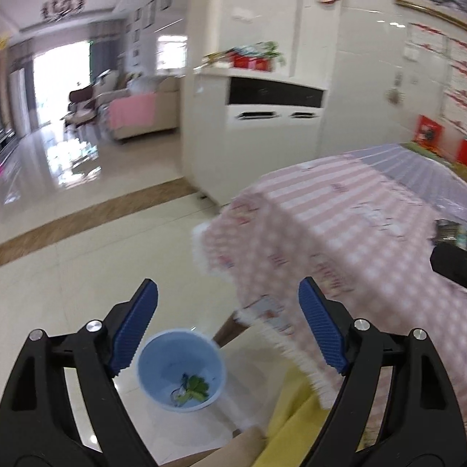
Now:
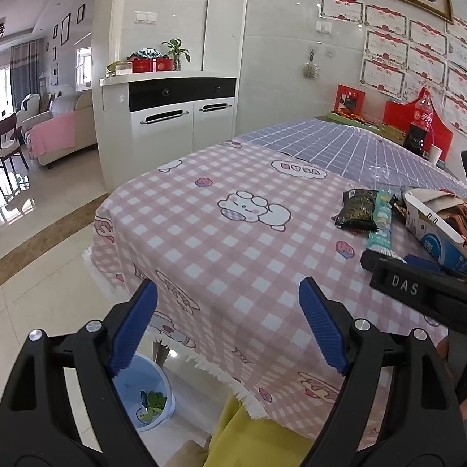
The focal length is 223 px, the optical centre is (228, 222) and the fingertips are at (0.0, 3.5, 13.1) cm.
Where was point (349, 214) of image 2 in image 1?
[442, 238]
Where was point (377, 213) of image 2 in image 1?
[457, 242]
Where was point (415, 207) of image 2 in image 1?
out of view
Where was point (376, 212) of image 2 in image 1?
[457, 241]
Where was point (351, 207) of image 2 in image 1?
[443, 233]
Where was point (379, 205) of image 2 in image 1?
[459, 236]
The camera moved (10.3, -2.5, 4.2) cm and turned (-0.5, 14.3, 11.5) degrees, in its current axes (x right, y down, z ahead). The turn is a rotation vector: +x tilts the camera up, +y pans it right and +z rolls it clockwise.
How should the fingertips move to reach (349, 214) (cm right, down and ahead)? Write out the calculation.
In image 1: (442, 238)
Lens distortion: too large to triangulate
Estimated depth ≈ 23.4 cm
Right of the camera ≈ 14.2 cm
Down from the camera ≈ -0.9 cm
Offset = (right, down, depth) - fingertips = (14.2, -0.9, 23.4) - (0.0, 3.5, 13.1) = (14.2, -4.4, 10.3) cm
Between the fingers? no
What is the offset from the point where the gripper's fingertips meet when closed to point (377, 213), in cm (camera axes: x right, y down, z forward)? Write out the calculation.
In image 1: (457, 242)
Lens distortion: too large to triangulate
Estimated depth ≈ 24.5 cm
Right of the camera ≈ 19.6 cm
Down from the camera ≈ -1.1 cm
Offset = (right, down, depth) - fingertips = (19.6, -1.1, 24.5) - (0.0, 3.5, 13.1) = (19.6, -4.6, 11.4) cm
Between the fingers? no
